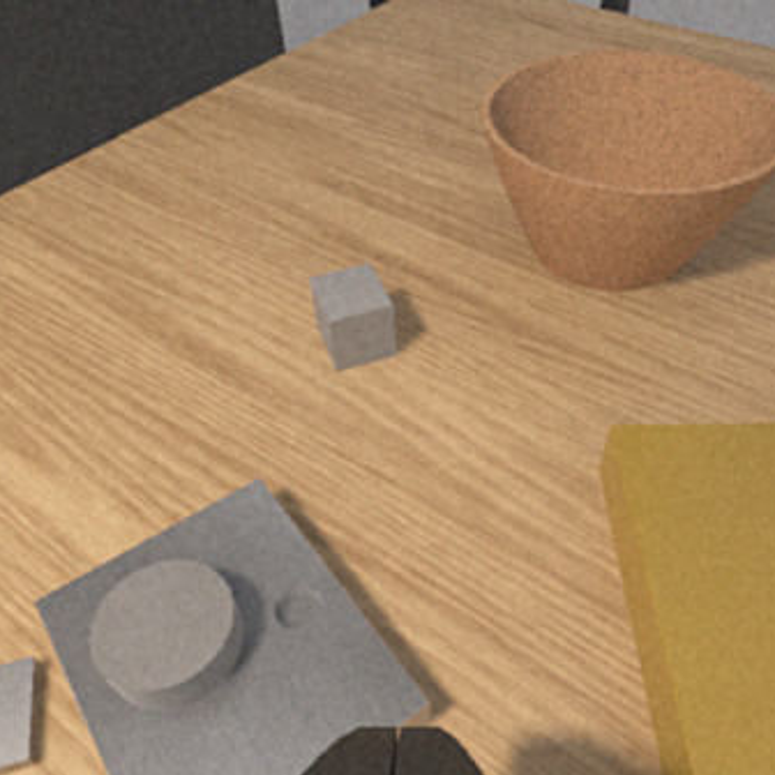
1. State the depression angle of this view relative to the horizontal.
Approx. 45°.
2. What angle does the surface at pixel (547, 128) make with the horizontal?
Approx. 67°.
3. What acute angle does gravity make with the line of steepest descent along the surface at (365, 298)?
Approx. 88°.
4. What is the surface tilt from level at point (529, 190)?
Approx. 69°.
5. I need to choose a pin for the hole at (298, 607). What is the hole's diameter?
Approx. 1.4 cm.
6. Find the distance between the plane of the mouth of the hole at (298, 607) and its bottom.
Approx. 0.5 cm.
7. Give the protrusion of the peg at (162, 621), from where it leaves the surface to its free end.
Approx. 1.3 cm.
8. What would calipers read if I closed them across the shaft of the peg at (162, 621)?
Approx. 3.7 cm.
